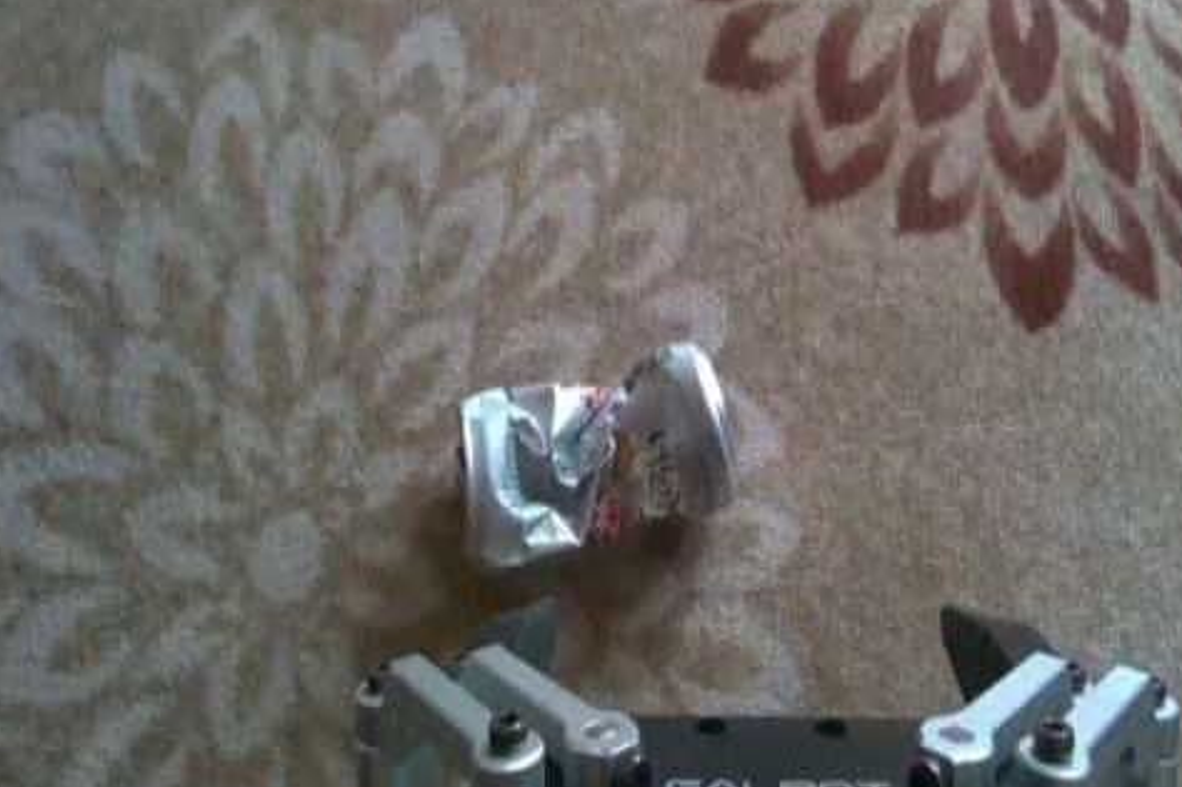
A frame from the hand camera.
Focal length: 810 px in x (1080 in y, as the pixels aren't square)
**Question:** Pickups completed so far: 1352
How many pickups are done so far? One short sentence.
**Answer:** 1352 pickups are done so far.

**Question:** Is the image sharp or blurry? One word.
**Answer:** Blurry

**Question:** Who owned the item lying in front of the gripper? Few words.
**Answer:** Can't tell from the photo.

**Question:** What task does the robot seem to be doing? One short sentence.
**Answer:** It looks like the gripper is lining up to pick up a crushed can from the carpet.

